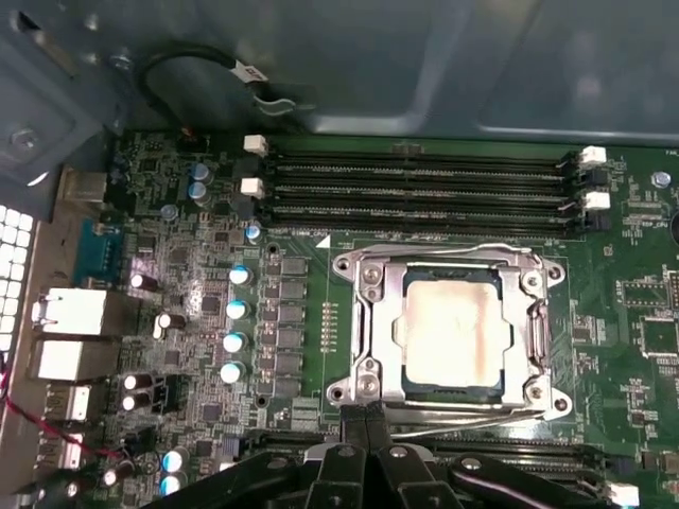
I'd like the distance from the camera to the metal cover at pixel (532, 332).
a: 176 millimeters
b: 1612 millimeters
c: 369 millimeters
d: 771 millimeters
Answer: a: 176 millimeters
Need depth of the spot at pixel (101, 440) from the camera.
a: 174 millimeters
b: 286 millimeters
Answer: a: 174 millimeters
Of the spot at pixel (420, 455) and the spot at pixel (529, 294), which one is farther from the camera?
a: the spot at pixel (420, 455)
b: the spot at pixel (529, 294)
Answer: b: the spot at pixel (529, 294)
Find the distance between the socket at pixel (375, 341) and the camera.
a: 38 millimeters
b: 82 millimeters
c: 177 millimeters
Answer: c: 177 millimeters
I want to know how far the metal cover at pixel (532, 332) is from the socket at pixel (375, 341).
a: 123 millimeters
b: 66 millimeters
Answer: b: 66 millimeters
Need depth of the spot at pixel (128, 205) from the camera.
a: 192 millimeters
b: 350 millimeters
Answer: a: 192 millimeters
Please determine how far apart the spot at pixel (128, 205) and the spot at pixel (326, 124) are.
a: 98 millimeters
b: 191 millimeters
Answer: a: 98 millimeters
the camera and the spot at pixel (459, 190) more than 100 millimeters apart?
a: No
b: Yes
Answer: b: Yes
